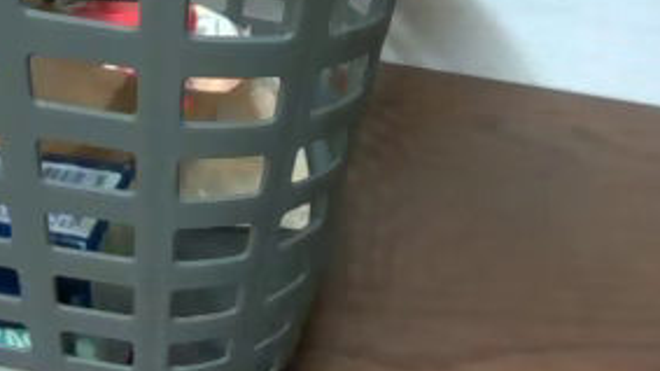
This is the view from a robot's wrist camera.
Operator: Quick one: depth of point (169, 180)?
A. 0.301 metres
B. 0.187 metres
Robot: B
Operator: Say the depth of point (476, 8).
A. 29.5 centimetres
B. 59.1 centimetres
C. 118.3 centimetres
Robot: B
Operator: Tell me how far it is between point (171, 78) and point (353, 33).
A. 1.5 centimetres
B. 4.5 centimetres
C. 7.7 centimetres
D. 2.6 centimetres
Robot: B
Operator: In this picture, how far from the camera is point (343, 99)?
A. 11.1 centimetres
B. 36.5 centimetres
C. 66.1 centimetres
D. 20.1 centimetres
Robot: D
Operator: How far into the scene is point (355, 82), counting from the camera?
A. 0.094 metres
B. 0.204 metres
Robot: B
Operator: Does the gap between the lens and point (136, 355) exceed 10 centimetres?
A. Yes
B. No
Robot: A
